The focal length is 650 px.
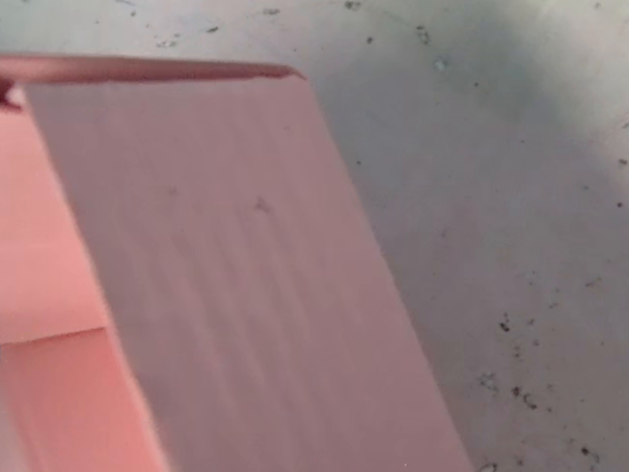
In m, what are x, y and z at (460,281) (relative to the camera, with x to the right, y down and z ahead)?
(0.039, 0.012, 0.169)

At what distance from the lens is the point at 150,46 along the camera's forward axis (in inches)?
8.22

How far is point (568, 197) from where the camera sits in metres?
0.162

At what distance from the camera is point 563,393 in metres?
0.156

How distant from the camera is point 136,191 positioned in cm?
8.6

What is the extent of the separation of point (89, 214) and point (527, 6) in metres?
0.132

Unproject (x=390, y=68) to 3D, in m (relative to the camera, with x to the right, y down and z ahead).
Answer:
(0.022, -0.043, 0.183)

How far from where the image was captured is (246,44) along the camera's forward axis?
199mm

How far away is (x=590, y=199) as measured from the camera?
0.523 feet

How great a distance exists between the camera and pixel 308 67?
0.191 metres

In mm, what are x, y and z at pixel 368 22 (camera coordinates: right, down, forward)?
(16, -55, 187)

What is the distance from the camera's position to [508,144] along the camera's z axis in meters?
0.169

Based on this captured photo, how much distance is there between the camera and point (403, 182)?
0.178 m
